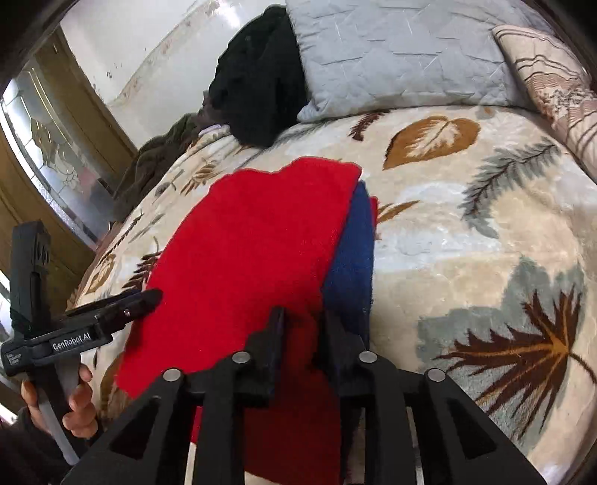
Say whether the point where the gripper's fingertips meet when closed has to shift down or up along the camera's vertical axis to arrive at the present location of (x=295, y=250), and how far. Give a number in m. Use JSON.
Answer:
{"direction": "up", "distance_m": 0.039}

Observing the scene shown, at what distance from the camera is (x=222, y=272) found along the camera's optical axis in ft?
0.480

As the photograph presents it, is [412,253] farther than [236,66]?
No

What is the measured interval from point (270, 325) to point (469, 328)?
0.113 m

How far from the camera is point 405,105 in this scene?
31.2 cm

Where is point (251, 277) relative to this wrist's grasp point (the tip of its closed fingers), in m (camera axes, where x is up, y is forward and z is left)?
(0.023, 0.005, 0.032)

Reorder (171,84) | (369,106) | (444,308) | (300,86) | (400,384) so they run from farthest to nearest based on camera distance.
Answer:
(171,84), (300,86), (369,106), (444,308), (400,384)

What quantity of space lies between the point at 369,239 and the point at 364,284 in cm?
3.8

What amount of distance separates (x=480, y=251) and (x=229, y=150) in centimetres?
55.6

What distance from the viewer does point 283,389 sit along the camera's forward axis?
0.085 metres

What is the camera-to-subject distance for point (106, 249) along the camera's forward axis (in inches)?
21.61

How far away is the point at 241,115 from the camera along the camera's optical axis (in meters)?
0.431

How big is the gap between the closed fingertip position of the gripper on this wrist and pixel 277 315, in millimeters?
28

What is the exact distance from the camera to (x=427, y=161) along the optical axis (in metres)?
0.216

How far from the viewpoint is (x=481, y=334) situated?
3.80 inches

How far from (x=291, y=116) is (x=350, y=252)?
0.413 m

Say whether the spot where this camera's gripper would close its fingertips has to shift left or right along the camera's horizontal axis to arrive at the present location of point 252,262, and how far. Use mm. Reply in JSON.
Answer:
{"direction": "left", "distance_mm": 33}

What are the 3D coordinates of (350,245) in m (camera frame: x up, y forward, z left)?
(0.006, 0.141, -0.030)

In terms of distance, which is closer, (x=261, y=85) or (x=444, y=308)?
(x=444, y=308)

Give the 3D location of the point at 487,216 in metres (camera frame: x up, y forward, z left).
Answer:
(0.031, 0.142, -0.152)

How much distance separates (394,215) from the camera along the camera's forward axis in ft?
0.599

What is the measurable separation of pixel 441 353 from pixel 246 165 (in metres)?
0.414

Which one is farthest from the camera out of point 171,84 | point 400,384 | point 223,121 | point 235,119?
point 171,84

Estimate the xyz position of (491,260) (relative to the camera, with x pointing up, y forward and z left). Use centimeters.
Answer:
(-0.5, 11.9, -13.1)

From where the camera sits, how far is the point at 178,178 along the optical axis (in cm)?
51.4

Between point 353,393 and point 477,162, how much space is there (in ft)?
0.845

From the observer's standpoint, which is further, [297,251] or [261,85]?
[261,85]
